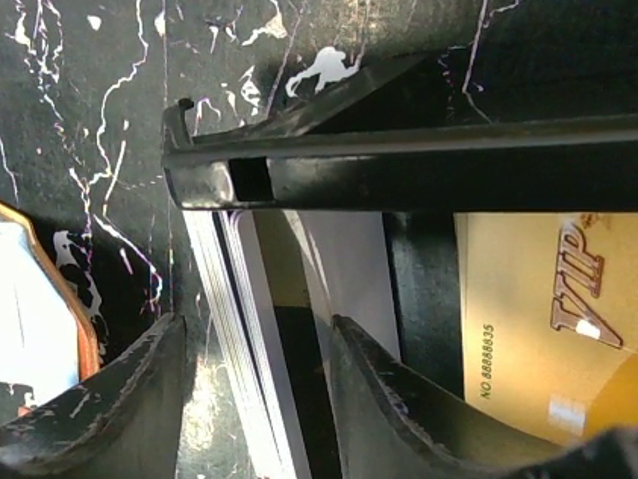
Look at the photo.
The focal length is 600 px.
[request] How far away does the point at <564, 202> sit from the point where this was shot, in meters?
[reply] Its depth is about 0.068 m.
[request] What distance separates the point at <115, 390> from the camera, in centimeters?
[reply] Close to 9.2 cm.
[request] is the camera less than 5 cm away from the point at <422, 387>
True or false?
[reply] False.
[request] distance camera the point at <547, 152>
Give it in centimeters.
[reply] Around 6.6 cm.
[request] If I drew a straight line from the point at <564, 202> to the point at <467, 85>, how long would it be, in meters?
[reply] That's roughly 0.086 m.
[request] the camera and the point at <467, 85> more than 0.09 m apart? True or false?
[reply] True.
